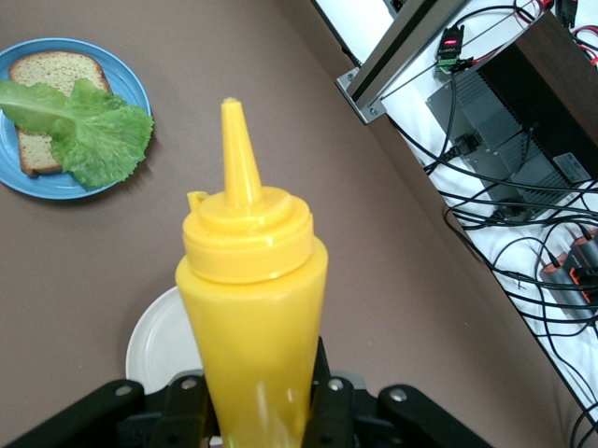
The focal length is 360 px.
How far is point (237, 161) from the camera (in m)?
0.089
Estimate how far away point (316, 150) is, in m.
0.517
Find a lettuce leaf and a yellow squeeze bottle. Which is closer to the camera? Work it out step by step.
Lettuce leaf: pixel (100, 134), depth ≈ 41.6 cm
Yellow squeeze bottle: pixel (252, 270), depth ≈ 8.7 cm
Depths: 8.7 < 41.6
Answer: yellow squeeze bottle
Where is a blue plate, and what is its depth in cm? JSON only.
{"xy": [61, 186], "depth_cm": 43.4}
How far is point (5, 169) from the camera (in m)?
0.412
